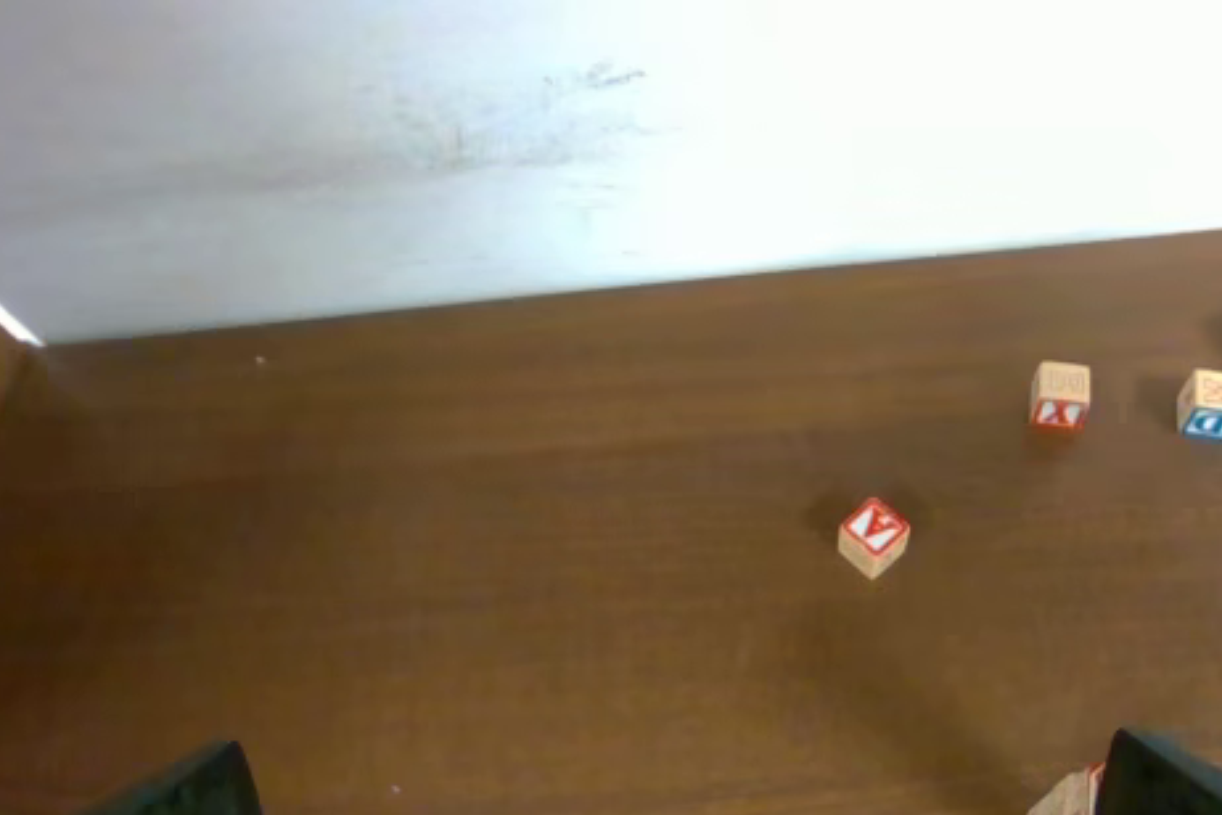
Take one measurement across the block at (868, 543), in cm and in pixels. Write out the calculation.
True span ≈ 4.1 cm
Edges: (850, 562), (899, 513)
Span in the image = √((899 − 850)² + (562 − 513)²) = 69 px
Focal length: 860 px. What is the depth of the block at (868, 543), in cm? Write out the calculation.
Depth = focal length × true span / span in the image = 860 × 4.1 / 69 = 51.1 cm
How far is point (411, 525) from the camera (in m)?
0.575
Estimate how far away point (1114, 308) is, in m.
0.619
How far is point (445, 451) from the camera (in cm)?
60.7
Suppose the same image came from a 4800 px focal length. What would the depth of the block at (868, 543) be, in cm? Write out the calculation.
Depth = focal length × true span / span in the image = 4800 × 4.1 / 69 = 285.2 cm
